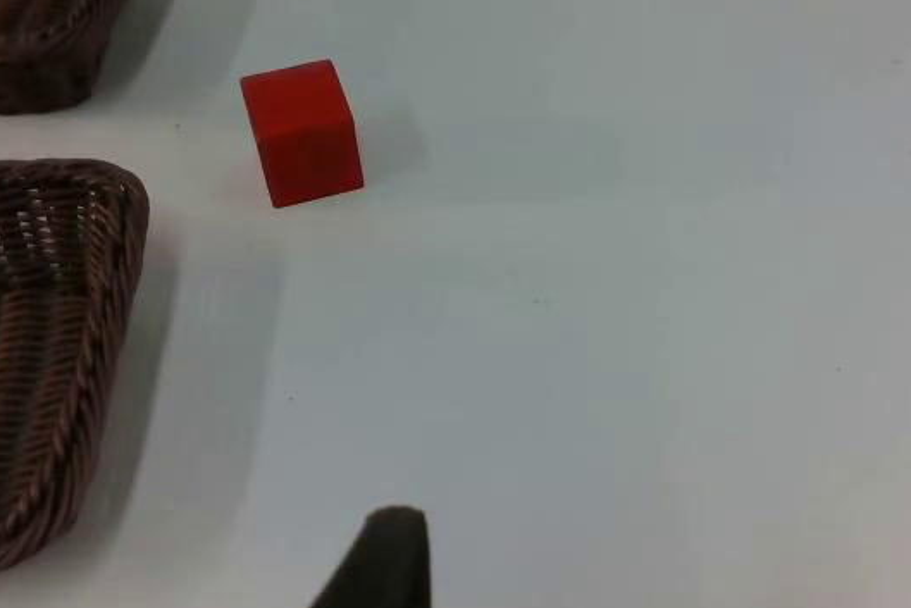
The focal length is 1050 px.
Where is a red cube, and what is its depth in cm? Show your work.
Location: (300, 133)
Edges: (288, 68), (320, 198)
Size in pixels = √((320 − 288)² + (198 − 68)²) = 134 px
True size ≈ 6.8 cm
Distance from the camera = focal length × true size ÷ size in pixels = 1050 × 6.8 ÷ 134 = 53.3 cm
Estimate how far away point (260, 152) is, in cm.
51.5
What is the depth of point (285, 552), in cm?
42.0
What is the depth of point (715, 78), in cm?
59.7
